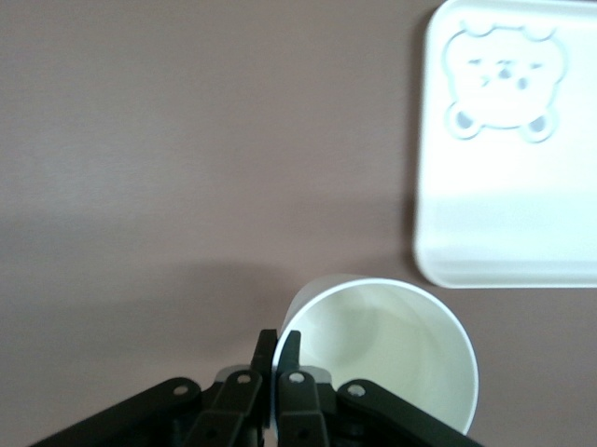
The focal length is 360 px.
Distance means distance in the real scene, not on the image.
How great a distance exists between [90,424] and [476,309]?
286 millimetres

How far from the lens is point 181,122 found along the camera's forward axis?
26.3 cm

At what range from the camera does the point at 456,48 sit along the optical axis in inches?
10.79

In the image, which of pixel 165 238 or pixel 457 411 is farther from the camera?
pixel 165 238

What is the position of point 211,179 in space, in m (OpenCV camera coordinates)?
(-0.067, -0.036, 0.269)

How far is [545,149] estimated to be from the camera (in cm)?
29.0

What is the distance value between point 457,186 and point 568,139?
102mm

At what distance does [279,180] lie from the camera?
27.4 centimetres

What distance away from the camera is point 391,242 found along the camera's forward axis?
28.6cm

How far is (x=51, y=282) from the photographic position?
264 mm

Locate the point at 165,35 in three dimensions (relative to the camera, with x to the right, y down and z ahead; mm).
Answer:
(-97, -137, 256)

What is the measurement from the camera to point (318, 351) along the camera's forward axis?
0.688 ft

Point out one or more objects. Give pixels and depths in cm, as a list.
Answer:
- tray (507, 139): 28.6 cm

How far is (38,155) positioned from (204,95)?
12.6 centimetres

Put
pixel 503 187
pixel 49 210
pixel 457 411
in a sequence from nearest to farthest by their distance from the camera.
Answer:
pixel 457 411
pixel 49 210
pixel 503 187

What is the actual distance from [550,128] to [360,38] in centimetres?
17.0

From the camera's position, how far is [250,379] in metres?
0.120

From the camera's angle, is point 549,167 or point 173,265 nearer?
point 173,265
